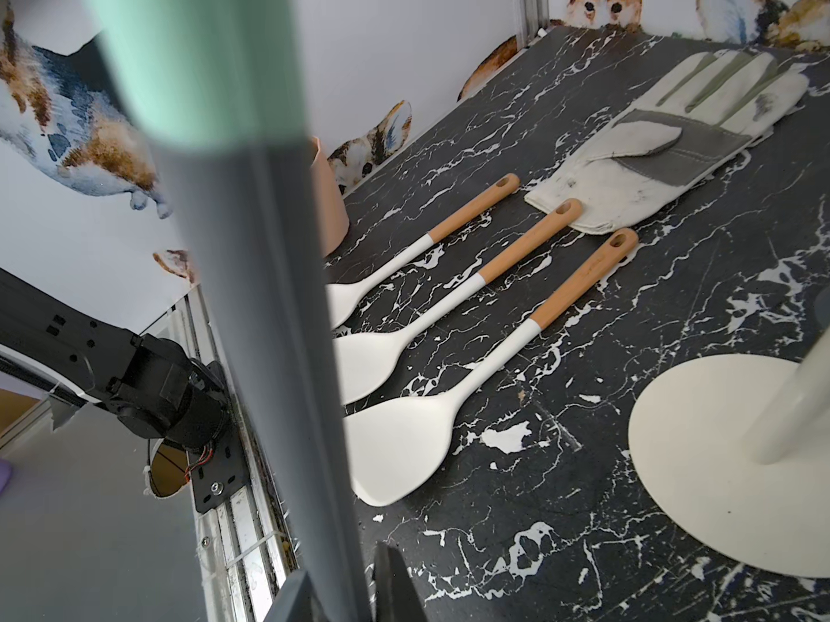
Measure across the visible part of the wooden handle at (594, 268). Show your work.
Physical span ≈ 12.0 cm
Opposite edges: (537, 324), (633, 231)
Span in the image = √((633 − 537)² + (324 − 231)²) = 134 px
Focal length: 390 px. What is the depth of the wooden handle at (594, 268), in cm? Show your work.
Depth = focal length × physical span ÷ span in the image = 390 × 12.0 ÷ 134 = 34.9 cm
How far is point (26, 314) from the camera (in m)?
0.32
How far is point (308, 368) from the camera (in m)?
0.04
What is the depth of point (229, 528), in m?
0.41
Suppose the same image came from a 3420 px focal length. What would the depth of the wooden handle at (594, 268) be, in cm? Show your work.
Depth = focal length × physical span ÷ span in the image = 3420 × 12.0 ÷ 134 = 306.3 cm
